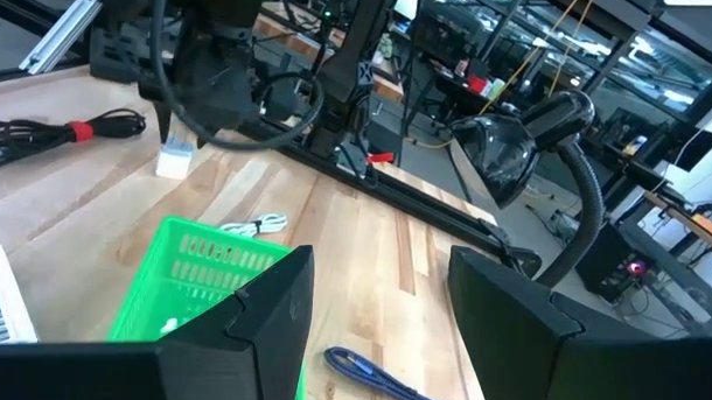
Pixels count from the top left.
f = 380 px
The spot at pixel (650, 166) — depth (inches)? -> I'd estimate 137 inches.
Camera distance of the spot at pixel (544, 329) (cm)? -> That's 6 centimetres.
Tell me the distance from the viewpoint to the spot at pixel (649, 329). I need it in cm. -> 277 centimetres or so.
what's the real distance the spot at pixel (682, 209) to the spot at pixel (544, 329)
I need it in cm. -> Roughly 385 centimetres in a straight line.
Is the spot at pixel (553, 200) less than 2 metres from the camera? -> no
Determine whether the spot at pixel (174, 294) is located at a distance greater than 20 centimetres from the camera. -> yes
